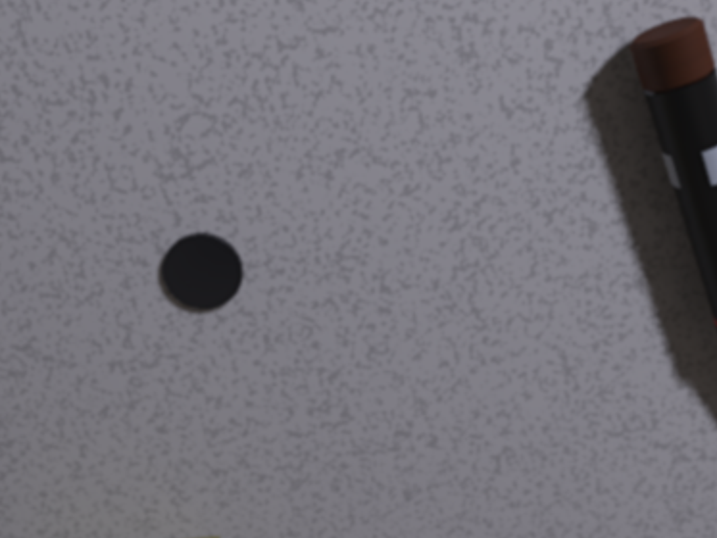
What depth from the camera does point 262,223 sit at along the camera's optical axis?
18.7 centimetres

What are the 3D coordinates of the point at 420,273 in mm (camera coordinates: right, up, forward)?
(16, -1, 194)

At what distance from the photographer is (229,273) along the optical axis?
0.189 meters

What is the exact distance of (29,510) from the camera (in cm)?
21.7

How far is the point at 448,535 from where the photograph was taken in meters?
0.228

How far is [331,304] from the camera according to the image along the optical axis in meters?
0.196

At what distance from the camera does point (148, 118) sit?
0.175 metres

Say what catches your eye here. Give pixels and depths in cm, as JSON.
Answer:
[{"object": "marker", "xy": [716, 204], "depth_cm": 17.5}, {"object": "coin", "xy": [202, 271], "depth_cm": 18.8}]

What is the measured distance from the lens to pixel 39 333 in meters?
0.195

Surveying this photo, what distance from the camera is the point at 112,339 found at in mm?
197

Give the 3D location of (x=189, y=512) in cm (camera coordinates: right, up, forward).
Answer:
(-5.1, -7.3, 22.0)

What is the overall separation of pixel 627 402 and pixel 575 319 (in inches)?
1.23
